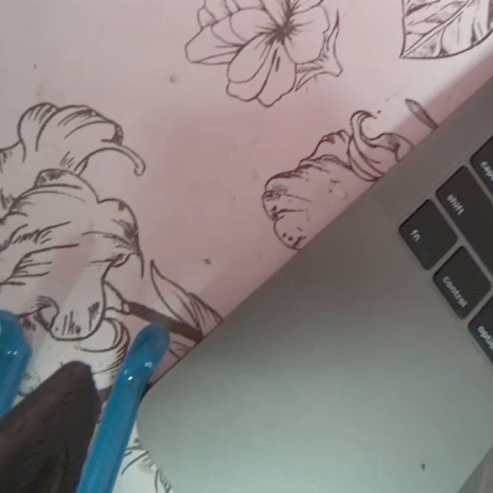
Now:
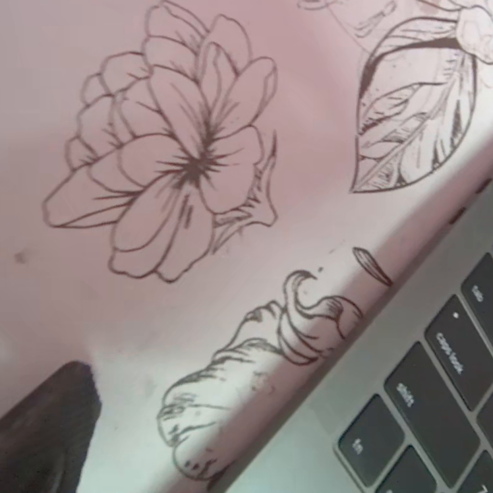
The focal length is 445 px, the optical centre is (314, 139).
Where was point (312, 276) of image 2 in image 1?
[372, 116]
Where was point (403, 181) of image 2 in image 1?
[445, 52]
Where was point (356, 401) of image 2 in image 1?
[413, 201]
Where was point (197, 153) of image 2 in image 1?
[281, 22]
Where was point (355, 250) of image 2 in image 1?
[407, 101]
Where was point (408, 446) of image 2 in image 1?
[461, 247]
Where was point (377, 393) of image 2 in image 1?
[430, 198]
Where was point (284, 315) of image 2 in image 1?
[351, 141]
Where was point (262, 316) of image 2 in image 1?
[335, 139]
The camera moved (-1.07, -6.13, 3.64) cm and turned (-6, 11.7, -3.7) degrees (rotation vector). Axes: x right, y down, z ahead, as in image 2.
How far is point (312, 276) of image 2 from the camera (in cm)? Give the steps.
In image 1: (372, 116)
Lens distortion: small, but non-square pixels can throw off triangulation
Estimated depth ≈ 12.7 cm
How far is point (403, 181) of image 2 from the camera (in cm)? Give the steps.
In image 1: (445, 52)
Lens distortion: small, but non-square pixels can throw off triangulation
Estimated depth ≈ 14.3 cm
